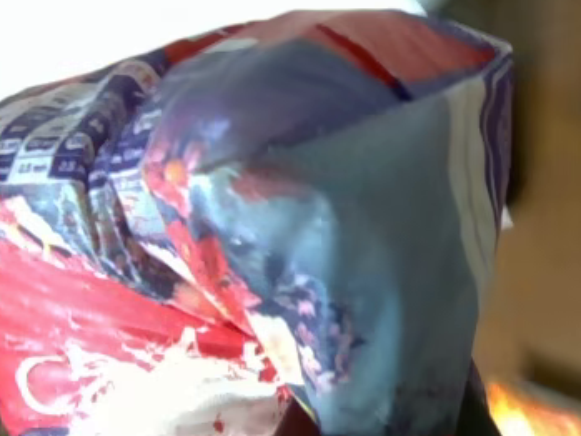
Estimate how far the spot at [526, 310] lies from the spot at [12, 74] in the physical scene. In millimeters, please. Tell me briefly. Approximately 604 millimetres.
How far back from the lens is the spot at [526, 310] in millimeters? Tell me briefly. Maybe 292 millimetres.
What is the distance between the camera and the spot at [330, 371] in millimeters? Tell me briefly. 70 millimetres or so.
Is the spot at [468, 395] at a shallower depth than the spot at [12, 74]? Write 1 for yes and 0 for no. 1
Which has the lower depth value, the spot at [563, 318] or the spot at [195, 12]? Tell me briefly. Closer: the spot at [563, 318]
Camera-to-spot at [536, 14] range in millimeters? Answer in a sentence. The depth is 300 millimetres.
Please give distance of the spot at [195, 12] from the spot at [468, 395]. In millimeters, please. Tell me briefly. Around 432 millimetres, point to point.
